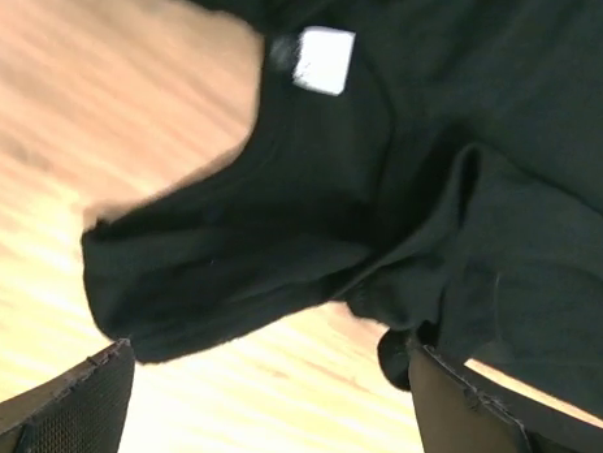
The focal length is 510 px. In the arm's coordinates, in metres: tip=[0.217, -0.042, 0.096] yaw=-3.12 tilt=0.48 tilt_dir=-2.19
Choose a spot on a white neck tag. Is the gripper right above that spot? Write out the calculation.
White neck tag: at (324, 61)
Spot straight below the gripper: (219, 242)
Offset right in the picture ≈ 0.044 m
Offset up in the picture ≈ 0.070 m
Picture right, in the arm's axes = (cos(yaw), sin(yaw)) = (cos(-3.12), sin(-3.12)) = (-1.000, -0.022)
Picture up, in the arm's axes = (-sin(yaw), cos(yaw)) = (0.022, -1.000)
Move = offset right × picture right + offset up × picture up = 0.044 × (-1.000, -0.022) + 0.070 × (0.022, -1.000) = (-0.042, -0.071) m
New position = tip + move = (0.217, -0.042) + (-0.042, -0.071) = (0.175, -0.113) m
Length of the move = √((-0.042)² + (-0.071)²) = 0.082 m
Lined up (within 0.02 m)? 0.082 ≥ 0.02, so no
